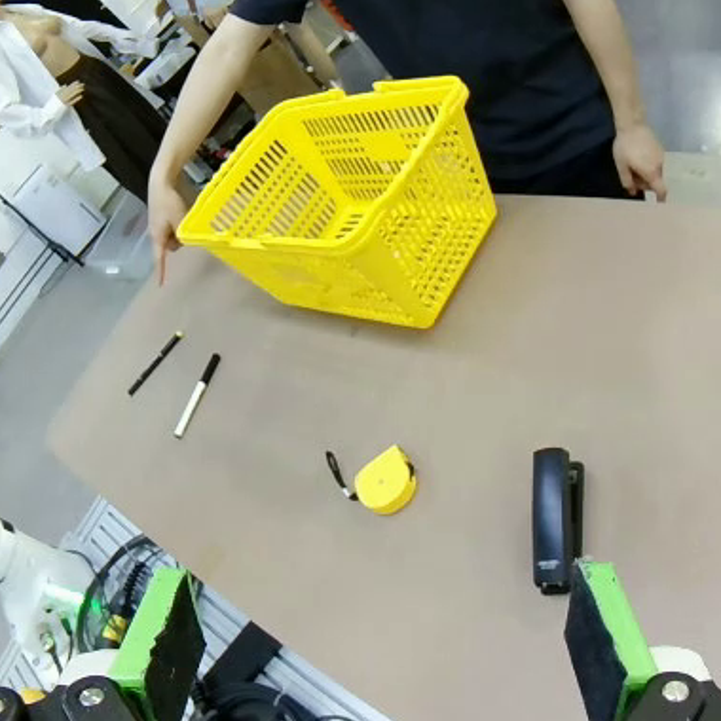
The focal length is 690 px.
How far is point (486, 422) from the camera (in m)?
0.67
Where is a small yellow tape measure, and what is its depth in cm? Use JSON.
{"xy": [384, 480], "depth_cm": 67.1}
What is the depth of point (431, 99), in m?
0.74
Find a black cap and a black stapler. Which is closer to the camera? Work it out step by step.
Black cap: at (213, 367), depth ≈ 97.7 cm
Black stapler: at (554, 517), depth ≈ 52.6 cm
Comparison: 52.6 < 97.7
Closer to the camera: black stapler
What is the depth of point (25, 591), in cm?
97.0
